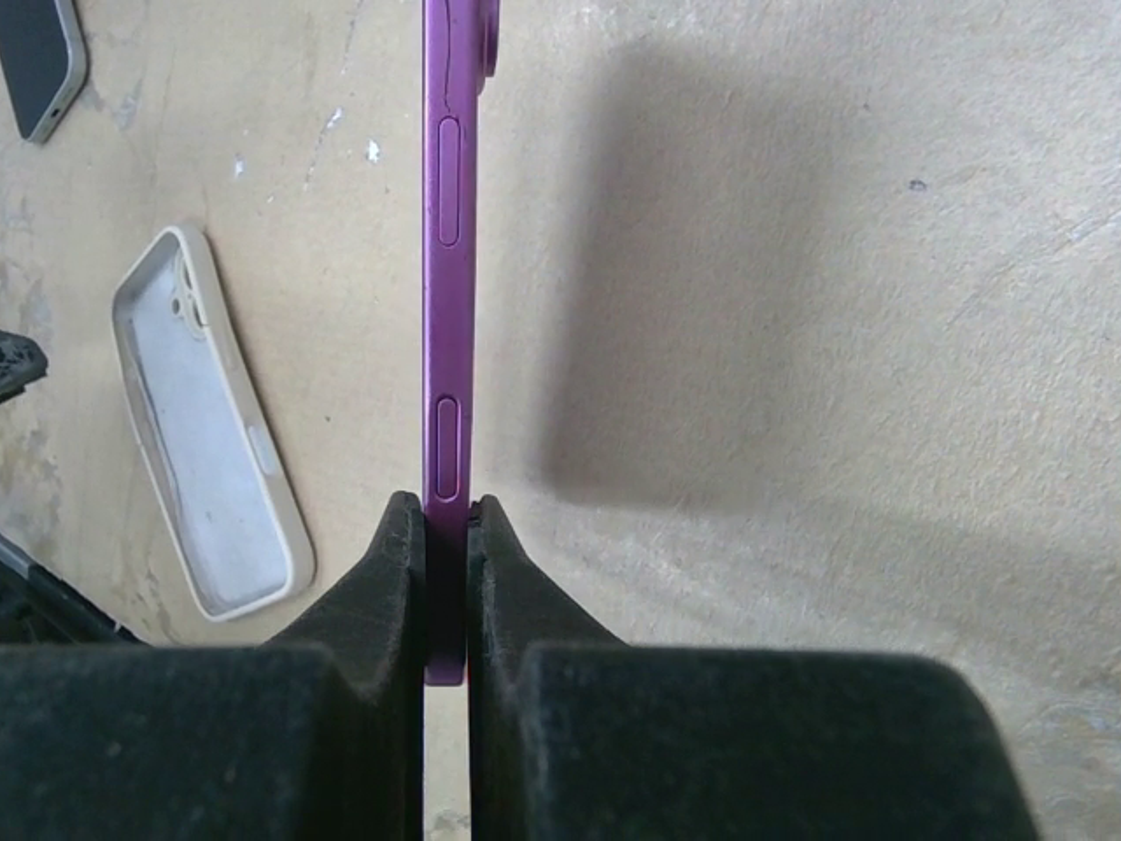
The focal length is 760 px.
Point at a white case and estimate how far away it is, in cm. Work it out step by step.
Pixel: (212, 463)
Edge pixels: (142, 256), (263, 604)
Size in the image = √((263 − 142)² + (604 − 256)²) = 368 px
Real size ≈ 15.3 cm
Depth = focal length × real size / size in the image = 760 × 15.3 / 368 = 31.6 cm
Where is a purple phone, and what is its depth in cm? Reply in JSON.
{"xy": [451, 372], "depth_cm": 11.5}
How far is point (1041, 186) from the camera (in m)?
0.14
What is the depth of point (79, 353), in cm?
38.2
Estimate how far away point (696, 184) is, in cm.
17.5
